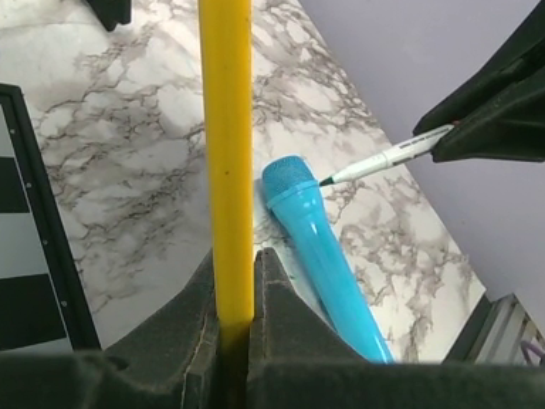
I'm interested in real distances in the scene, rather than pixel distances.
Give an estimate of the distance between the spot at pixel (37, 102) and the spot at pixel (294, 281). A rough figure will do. 24 cm
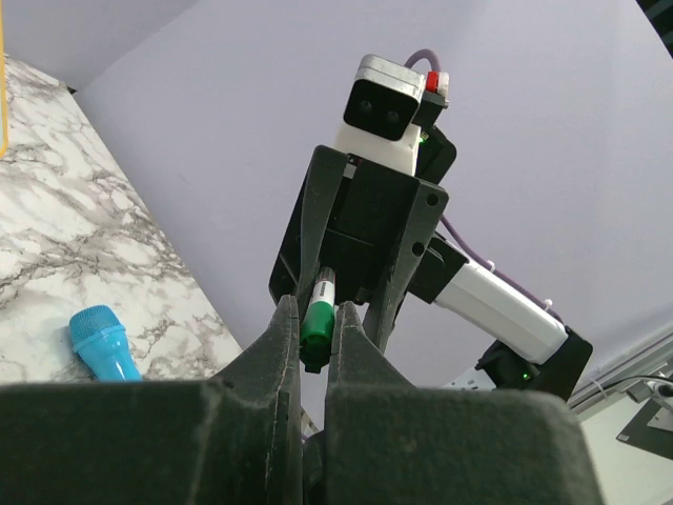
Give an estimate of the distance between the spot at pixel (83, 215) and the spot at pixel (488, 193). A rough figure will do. 67 cm
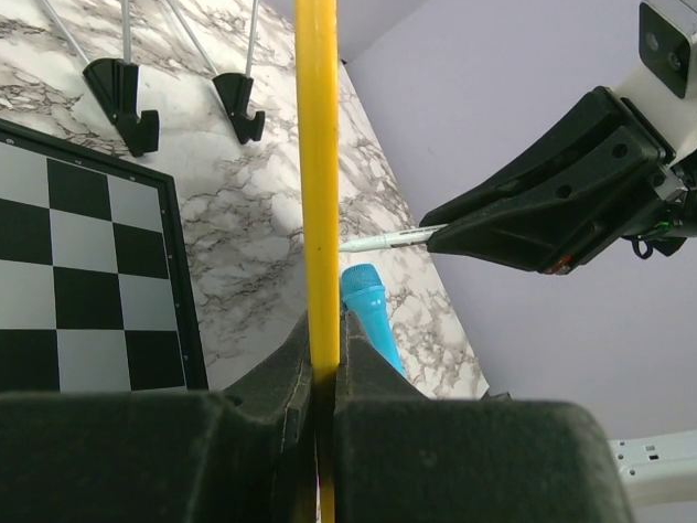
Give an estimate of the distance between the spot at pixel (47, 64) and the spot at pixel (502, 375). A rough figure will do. 79 cm
